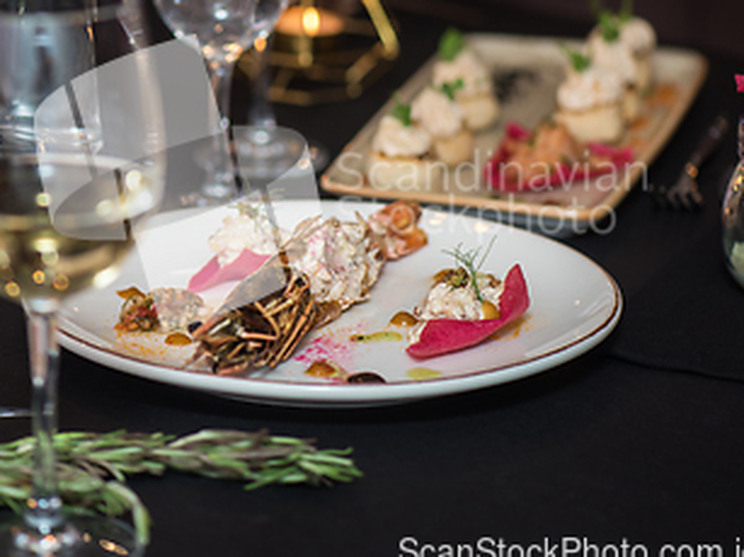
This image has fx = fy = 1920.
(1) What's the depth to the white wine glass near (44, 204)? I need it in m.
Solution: around 0.653 meters
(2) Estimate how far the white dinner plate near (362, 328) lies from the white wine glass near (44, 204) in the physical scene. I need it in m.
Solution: around 0.251 meters
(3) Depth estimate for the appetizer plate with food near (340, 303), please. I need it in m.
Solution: around 0.876 meters
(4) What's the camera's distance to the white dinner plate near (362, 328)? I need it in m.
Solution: around 0.868 meters
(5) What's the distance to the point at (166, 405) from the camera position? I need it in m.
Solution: around 0.808 meters
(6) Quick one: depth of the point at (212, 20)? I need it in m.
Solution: around 1.060 meters
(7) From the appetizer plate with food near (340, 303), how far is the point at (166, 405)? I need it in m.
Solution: around 0.108 meters
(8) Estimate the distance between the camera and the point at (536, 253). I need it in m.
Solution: around 0.911 meters
